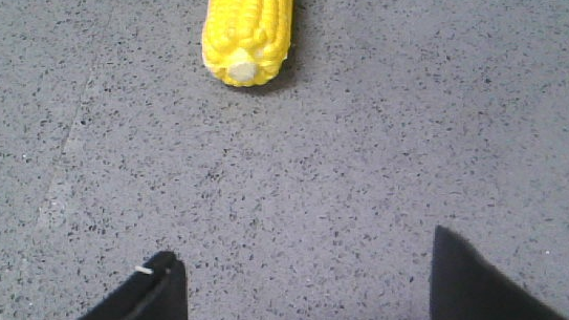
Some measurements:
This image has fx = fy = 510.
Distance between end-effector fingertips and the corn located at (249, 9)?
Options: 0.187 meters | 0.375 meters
0.187 meters
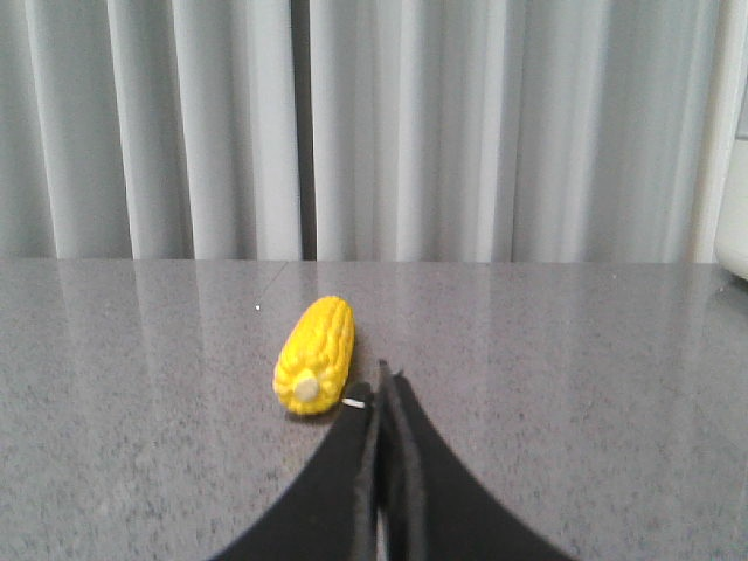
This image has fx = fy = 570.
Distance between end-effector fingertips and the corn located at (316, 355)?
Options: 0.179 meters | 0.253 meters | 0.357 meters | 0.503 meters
0.253 meters
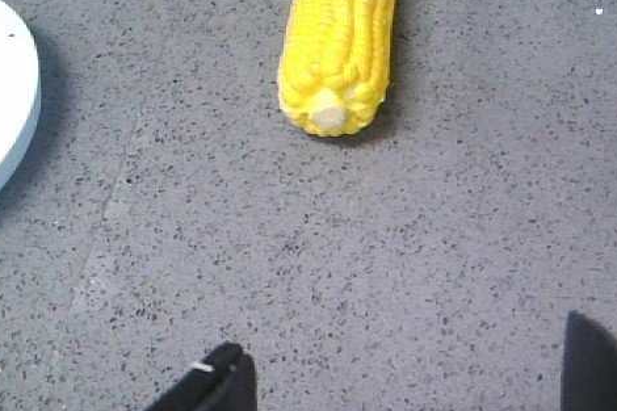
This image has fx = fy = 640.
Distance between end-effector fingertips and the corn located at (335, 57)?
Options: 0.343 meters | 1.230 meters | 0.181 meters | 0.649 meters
0.181 meters
